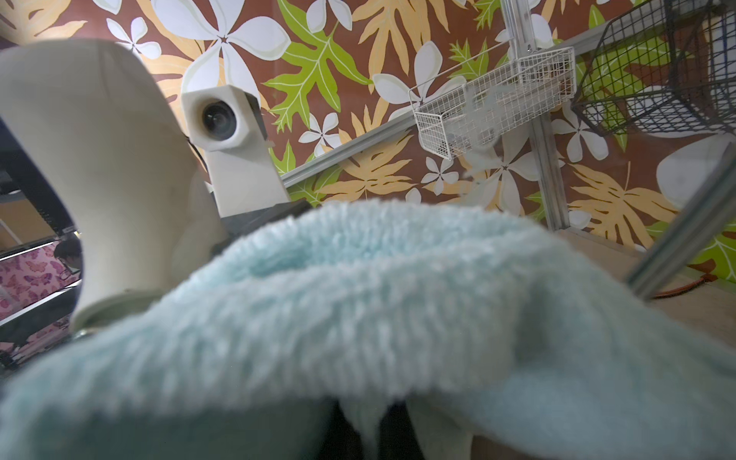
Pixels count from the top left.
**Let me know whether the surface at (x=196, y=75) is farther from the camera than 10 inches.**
Yes.

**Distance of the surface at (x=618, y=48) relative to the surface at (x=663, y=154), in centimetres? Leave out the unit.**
18.3

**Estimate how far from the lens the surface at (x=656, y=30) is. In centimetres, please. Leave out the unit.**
36.4

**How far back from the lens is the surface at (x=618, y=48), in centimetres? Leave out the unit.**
42.4

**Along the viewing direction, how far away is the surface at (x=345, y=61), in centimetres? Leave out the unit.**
58.2

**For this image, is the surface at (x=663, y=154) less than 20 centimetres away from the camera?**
No.

